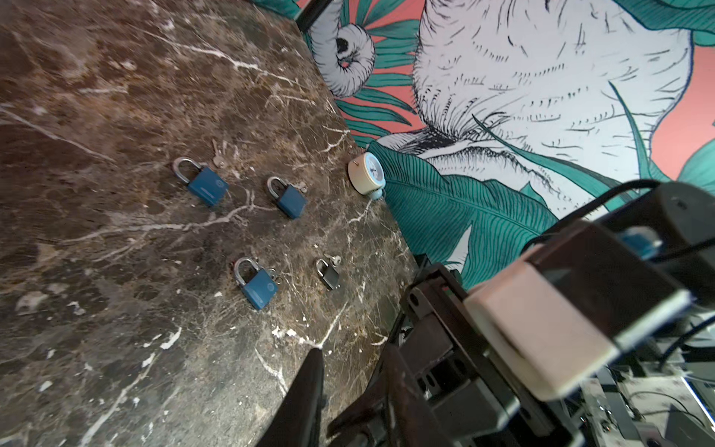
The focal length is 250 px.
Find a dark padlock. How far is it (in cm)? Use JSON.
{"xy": [329, 275], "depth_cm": 42.7}
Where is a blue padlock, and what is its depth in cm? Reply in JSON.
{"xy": [261, 287], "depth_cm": 32.2}
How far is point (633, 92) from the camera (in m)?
0.470
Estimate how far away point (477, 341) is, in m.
0.136
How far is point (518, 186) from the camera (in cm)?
60.7
